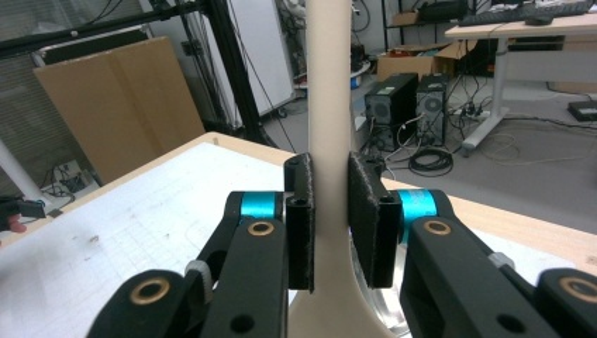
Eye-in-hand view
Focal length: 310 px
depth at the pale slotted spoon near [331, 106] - 9.8cm
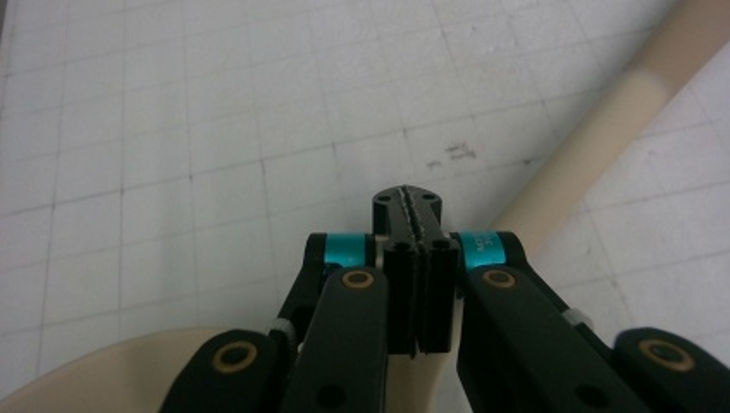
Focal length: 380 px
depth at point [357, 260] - 7.6cm
